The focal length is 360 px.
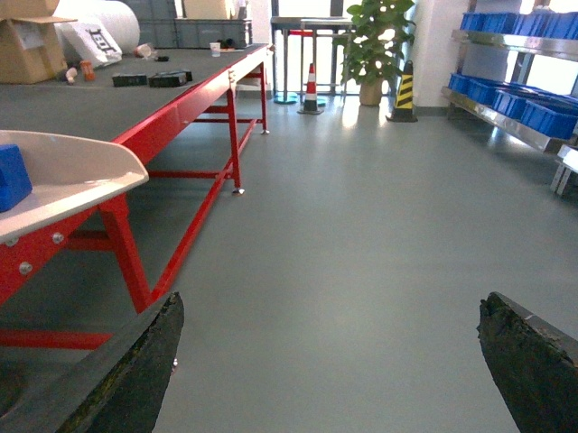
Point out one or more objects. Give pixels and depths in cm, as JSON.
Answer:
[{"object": "tray", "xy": [81, 168], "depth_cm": 32.4}]

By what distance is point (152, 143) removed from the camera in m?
0.994

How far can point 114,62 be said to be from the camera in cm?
211.4

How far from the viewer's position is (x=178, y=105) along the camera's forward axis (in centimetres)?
120.6

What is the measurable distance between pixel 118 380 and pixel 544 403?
0.086 meters

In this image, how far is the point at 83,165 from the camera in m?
0.324

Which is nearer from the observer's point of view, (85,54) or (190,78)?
(190,78)

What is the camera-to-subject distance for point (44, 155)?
1.048 ft

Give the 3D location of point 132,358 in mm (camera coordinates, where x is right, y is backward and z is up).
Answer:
(-33, -73, -28)

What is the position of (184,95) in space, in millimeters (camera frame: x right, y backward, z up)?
(-422, -1354, 482)

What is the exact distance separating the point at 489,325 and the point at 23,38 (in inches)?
78.36

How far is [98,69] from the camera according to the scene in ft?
6.409

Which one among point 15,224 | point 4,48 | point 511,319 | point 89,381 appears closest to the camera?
point 89,381

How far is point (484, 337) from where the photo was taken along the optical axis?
0.094 m

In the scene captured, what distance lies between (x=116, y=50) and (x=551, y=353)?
2.605 m

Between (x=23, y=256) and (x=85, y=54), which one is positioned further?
(x=85, y=54)

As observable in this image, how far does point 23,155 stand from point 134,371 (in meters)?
0.336

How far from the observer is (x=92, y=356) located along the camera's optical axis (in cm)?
7.3
